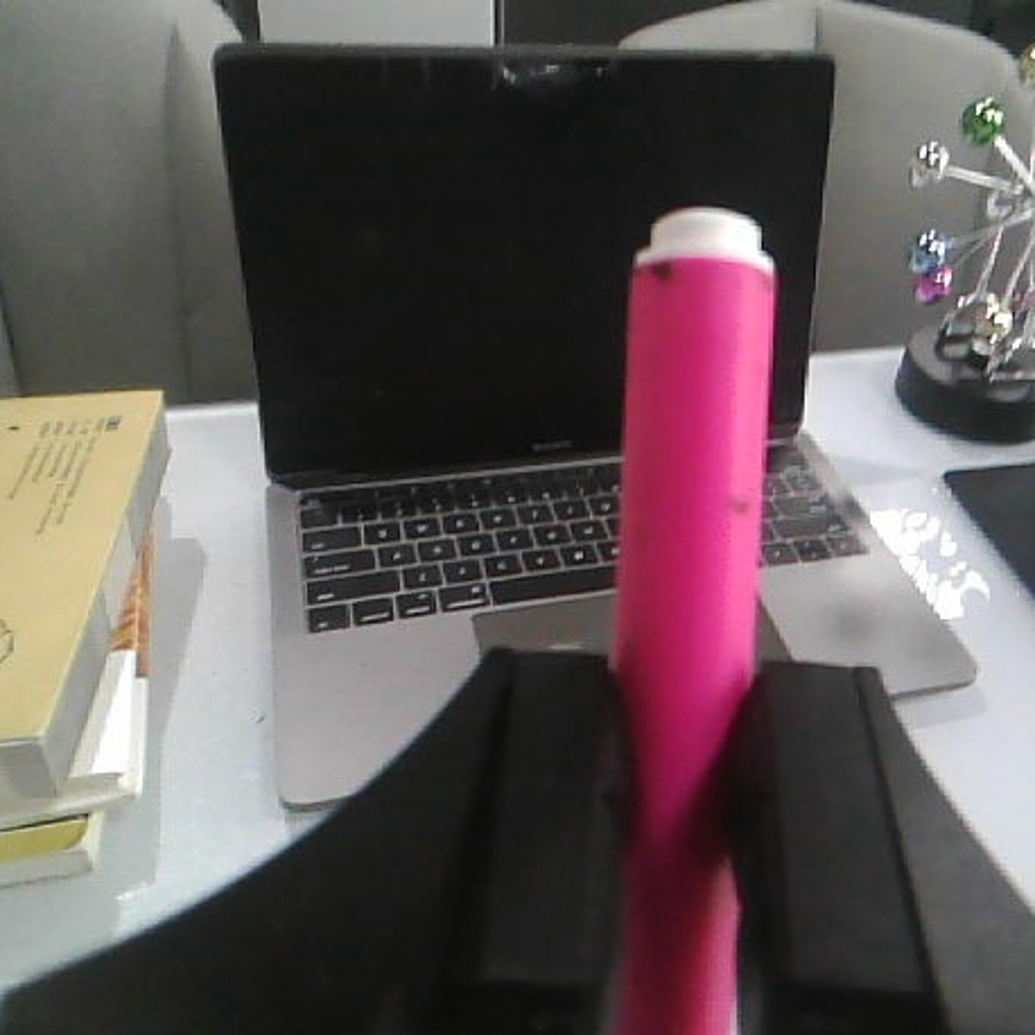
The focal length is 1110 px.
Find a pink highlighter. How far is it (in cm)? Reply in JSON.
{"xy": [699, 310], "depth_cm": 10.7}
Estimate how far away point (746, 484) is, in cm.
11.1
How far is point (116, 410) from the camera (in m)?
0.503
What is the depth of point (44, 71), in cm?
78.4
